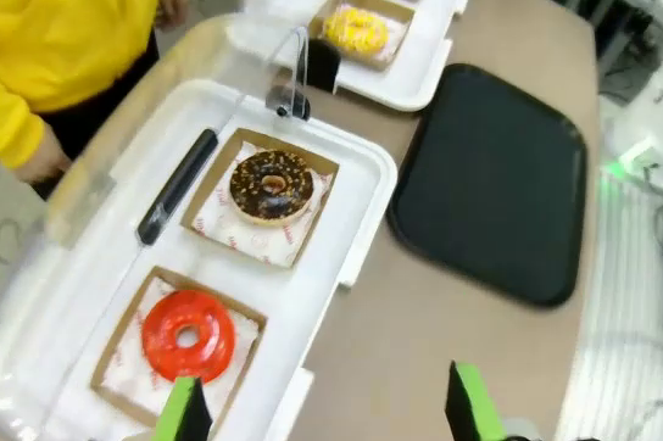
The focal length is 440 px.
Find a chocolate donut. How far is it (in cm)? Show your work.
Pixel: (272, 185)
Edges: (230, 187), (312, 187)
Size in the image = 312 - 230 = 82 px
Real size ≈ 8.9 cm
Distance = focal length × real size / size in the image = 440 × 8.9 / 82 = 47.8 cm
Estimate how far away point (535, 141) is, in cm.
57.1
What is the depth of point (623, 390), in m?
0.59
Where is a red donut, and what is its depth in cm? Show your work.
Pixel: (185, 308)
Edges: (141, 336), (234, 336)
Size in the image = 234 - 141 = 93 px
Real size ≈ 8.9 cm
Distance = focal length × real size / size in the image = 440 × 8.9 / 93 = 42.1 cm
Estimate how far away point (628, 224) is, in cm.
71.5
